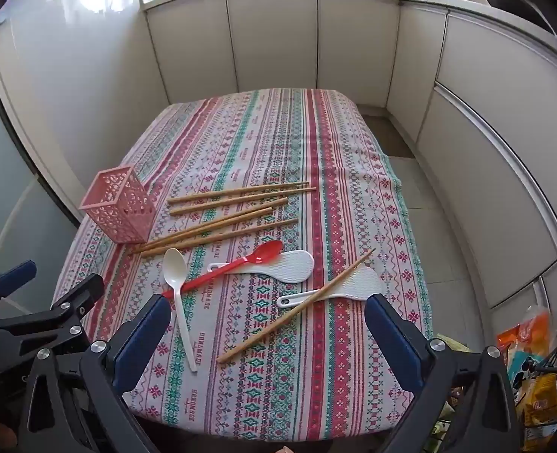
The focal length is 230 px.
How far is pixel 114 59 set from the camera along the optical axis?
21.63 inches

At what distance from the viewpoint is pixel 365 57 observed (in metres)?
0.87

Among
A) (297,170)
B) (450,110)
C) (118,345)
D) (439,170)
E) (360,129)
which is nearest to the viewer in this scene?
(118,345)

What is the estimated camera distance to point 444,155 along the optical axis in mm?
663

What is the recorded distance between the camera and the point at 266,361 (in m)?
0.23

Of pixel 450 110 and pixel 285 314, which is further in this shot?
pixel 450 110

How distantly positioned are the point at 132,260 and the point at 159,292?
79 millimetres

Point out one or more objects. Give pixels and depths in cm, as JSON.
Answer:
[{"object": "single chopstick", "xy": [299, 308], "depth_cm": 25.6}, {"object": "red spoon", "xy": [238, 263], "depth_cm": 29.1}, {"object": "pink perforated holder", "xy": [119, 209], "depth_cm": 25.3}, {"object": "white spoon", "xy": [176, 286], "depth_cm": 27.2}, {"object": "striped patterned cloth", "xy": [276, 133], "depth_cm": 48.8}]

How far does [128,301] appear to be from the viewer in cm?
26.6

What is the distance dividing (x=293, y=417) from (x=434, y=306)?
0.58 meters

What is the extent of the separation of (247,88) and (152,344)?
48.82 inches

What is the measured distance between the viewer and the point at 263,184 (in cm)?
38.5

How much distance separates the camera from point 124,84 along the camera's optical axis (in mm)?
664

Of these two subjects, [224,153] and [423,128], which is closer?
[224,153]

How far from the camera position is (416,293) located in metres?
0.26

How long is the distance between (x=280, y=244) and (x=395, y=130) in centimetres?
115.9

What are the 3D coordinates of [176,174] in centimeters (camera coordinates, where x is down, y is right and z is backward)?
(-10.3, -19.9, -41.4)

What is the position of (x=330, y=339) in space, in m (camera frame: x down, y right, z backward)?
(0.130, 0.061, -0.241)
